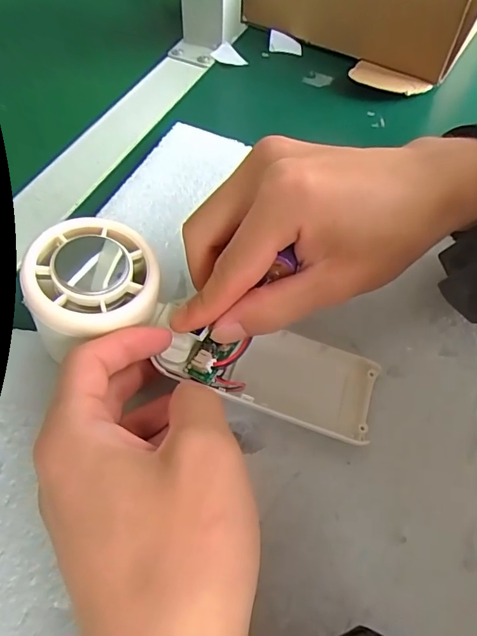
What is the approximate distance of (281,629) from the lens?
0.562 feet

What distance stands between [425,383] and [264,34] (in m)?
0.365

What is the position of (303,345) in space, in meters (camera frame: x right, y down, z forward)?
(0.032, 0.013, 0.226)

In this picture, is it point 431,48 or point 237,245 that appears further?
point 431,48

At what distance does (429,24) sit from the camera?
355 mm

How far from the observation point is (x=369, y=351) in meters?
0.240

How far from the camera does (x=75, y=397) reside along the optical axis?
151 millimetres

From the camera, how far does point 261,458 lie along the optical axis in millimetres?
209

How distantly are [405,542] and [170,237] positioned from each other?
0.653 feet

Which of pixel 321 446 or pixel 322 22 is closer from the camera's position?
pixel 321 446

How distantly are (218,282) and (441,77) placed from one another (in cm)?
32.2

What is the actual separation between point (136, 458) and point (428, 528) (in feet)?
0.439

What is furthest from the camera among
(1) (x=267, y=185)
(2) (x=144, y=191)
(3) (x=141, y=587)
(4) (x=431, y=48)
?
(4) (x=431, y=48)

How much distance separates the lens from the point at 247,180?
182 mm

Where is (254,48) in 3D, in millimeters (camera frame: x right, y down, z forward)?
(15, -241, 407)

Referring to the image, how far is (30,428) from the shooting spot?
208mm

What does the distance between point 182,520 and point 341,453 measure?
0.108 meters

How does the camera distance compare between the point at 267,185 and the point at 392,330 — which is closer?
the point at 267,185

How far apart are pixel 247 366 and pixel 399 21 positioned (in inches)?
12.42

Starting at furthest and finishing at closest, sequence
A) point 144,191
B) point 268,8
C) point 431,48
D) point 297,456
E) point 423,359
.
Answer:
point 268,8
point 431,48
point 144,191
point 423,359
point 297,456

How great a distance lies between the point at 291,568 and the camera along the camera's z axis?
0.605 feet

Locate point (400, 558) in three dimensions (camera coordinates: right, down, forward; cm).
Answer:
(6.6, 9.9, 18.7)

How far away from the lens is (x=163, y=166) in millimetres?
307
